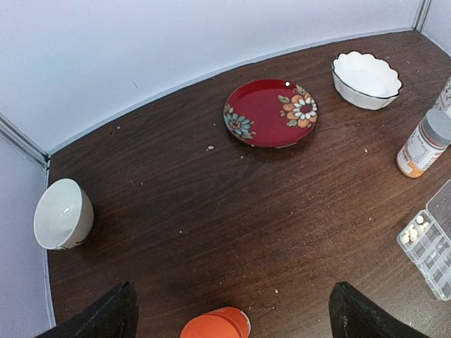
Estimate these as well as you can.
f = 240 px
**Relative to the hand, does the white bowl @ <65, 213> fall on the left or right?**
Left

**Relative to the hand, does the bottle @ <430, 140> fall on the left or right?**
Right

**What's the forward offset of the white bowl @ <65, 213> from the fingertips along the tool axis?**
21.5 centimeters

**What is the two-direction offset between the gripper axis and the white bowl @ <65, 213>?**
Left: 29.1 centimeters, down: 11.0 centimeters

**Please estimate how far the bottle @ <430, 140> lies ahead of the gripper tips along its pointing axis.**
16.6 centimeters

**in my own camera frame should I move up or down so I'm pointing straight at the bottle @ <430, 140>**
Up

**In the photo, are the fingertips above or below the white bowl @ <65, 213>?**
Below

